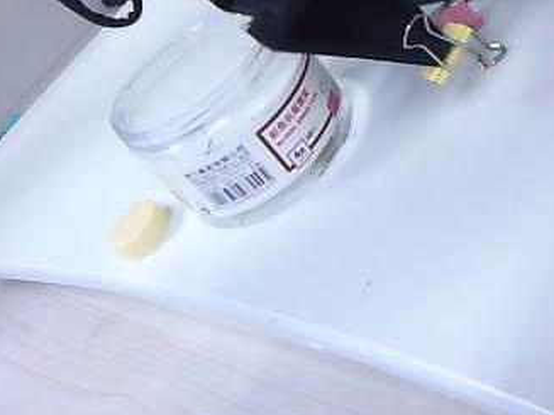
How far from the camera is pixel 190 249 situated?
1.284ft

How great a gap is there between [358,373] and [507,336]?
0.389ft

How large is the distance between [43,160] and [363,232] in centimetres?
34.6

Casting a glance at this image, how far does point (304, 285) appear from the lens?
0.32m

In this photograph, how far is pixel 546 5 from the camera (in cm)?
34.4

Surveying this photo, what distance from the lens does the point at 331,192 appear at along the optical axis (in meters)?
0.35

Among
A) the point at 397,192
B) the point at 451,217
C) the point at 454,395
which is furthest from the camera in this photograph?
the point at 397,192

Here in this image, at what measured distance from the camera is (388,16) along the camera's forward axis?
0.29 meters

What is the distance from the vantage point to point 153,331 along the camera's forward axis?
1.543 feet

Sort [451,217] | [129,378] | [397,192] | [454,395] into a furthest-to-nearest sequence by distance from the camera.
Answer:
1. [129,378]
2. [397,192]
3. [451,217]
4. [454,395]

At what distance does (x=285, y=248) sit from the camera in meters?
0.34

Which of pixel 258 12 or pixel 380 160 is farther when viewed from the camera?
pixel 380 160

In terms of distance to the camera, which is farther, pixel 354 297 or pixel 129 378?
pixel 129 378

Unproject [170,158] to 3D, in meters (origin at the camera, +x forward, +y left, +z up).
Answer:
(0.351, 0.048, 0.022)

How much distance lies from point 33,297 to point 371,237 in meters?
0.35

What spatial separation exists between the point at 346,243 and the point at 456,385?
89mm

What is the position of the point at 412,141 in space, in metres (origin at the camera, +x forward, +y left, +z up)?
(0.339, -0.060, 0.029)

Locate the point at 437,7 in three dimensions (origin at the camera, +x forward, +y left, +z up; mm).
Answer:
(401, -86, 107)

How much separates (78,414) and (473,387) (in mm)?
283

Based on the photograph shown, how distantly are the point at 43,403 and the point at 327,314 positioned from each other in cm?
25.5

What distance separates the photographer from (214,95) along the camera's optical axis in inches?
13.40

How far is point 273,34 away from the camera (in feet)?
0.89
